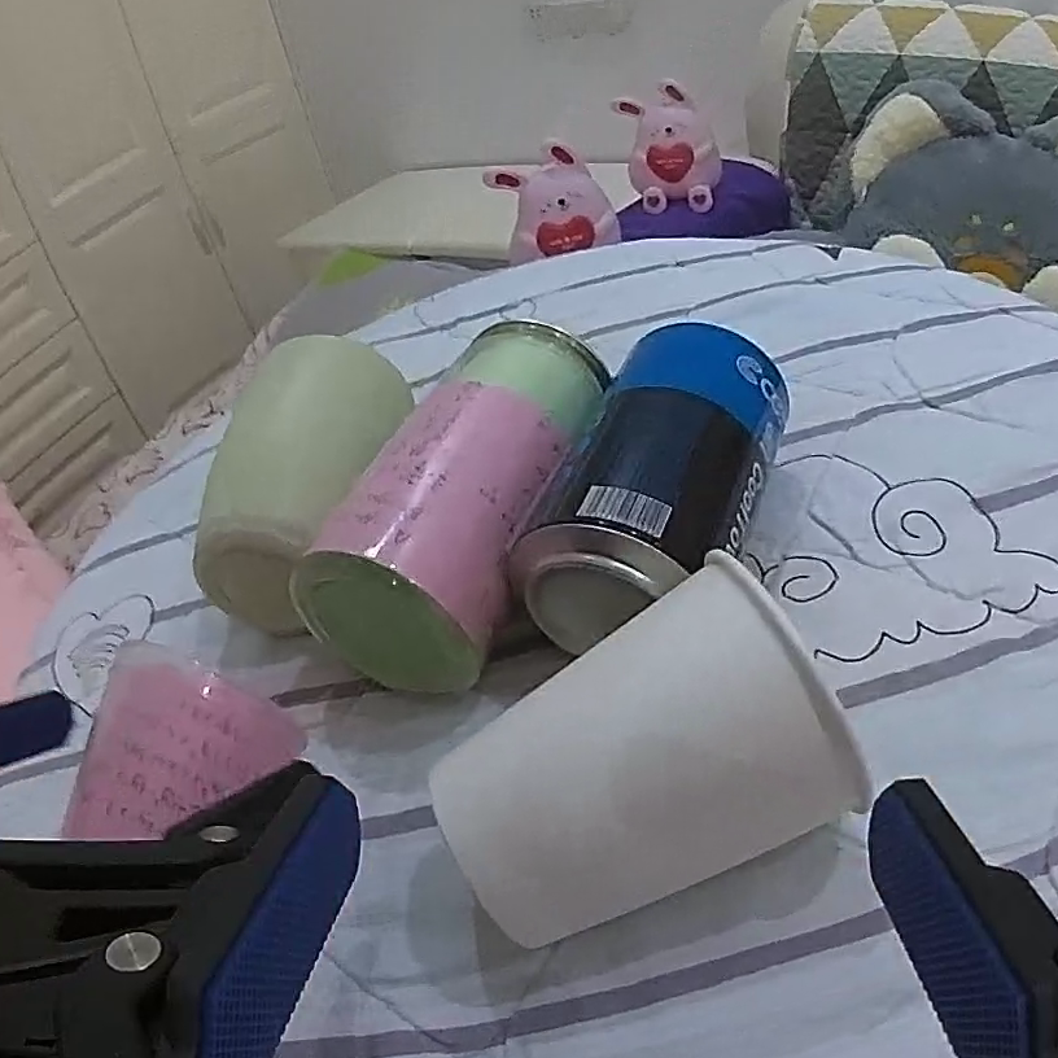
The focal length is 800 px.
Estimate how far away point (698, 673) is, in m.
0.164
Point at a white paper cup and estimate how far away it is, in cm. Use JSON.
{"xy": [693, 744], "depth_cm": 16.0}
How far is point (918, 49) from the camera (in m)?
0.782
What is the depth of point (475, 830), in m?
0.163
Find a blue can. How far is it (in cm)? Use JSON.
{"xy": [678, 451], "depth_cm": 23.0}
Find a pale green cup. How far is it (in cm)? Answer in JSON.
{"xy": [318, 410], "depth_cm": 28.3}
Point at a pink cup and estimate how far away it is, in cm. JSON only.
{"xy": [182, 738], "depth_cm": 19.5}
